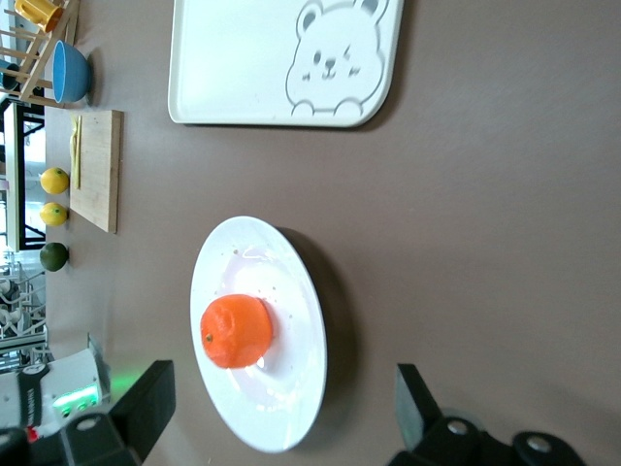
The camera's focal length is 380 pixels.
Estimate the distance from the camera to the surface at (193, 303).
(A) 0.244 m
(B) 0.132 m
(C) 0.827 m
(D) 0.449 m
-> (D)
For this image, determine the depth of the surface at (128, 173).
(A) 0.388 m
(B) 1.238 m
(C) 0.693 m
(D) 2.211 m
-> (C)
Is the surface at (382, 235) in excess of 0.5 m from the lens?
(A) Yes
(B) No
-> (B)
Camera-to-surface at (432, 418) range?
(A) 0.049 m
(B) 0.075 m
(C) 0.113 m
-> (C)
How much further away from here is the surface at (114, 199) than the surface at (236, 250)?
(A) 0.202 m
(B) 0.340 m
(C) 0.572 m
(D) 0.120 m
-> (B)
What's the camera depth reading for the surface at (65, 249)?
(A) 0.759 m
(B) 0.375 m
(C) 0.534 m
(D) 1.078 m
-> (D)
